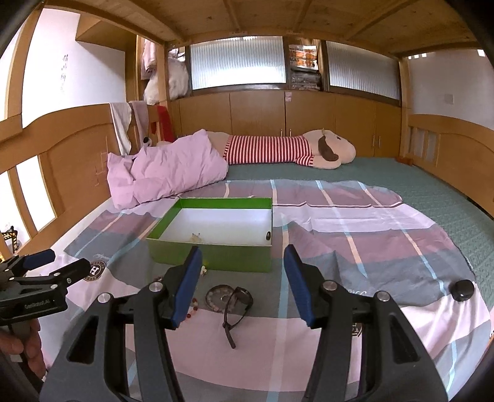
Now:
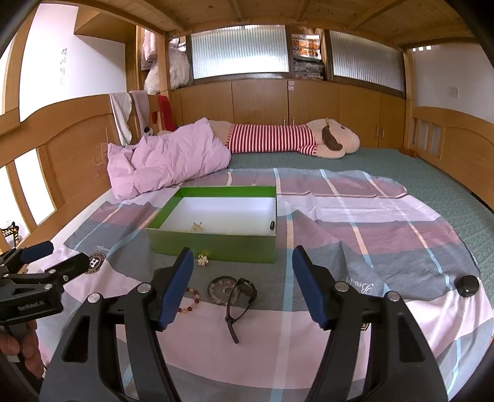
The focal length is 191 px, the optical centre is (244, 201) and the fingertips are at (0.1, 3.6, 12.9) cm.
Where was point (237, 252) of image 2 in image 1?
[234, 262]
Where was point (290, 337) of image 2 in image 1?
[285, 342]
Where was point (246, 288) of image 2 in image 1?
[242, 296]
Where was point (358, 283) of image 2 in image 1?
[352, 290]
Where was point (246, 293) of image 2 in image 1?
[242, 301]
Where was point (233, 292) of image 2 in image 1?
[230, 300]
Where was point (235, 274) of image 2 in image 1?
[232, 283]
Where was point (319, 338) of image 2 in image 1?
[313, 343]
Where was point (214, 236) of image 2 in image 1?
[212, 246]
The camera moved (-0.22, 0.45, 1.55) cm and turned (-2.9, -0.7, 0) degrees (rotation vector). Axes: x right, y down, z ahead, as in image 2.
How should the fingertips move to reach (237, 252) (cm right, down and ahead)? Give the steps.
Same point in image 1: (234, 262)
Lens distortion: small
Without the rotation = (234, 262) rotated by (2.9, 0.7, 0) degrees = (236, 251)
Disparity in x = 236 - 237 = -1 px, too small to triangulate
Depth by eye ≈ 35.4 cm
Right of the camera = (x - centre x) * depth / focal length = (237 - 244) * 35.4 / 191 = -1.3 cm
Down from the camera = (y - centre y) * depth / focal length = (252 - 201) * 35.4 / 191 = 9.5 cm
From the fingertips = (right, down, depth) - fingertips = (-1.3, 9.5, 35.4) - (0.1, 3.6, 12.9) = (-1.4, 5.9, 22.5) cm
Between the fingers? no
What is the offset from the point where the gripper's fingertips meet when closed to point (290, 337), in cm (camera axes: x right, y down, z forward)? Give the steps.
Same point in image 1: (285, 342)
Lens distortion: too large to triangulate
Depth by eye ≈ 22.0 cm
Right of the camera ≈ 6.7 cm
Down from the camera ≈ 19.8 cm
From the fingertips = (right, down, depth) - fingertips = (6.7, 19.8, 22.0) - (0.1, 3.6, 12.9) = (6.6, 16.2, 9.1) cm
Between the fingers? no
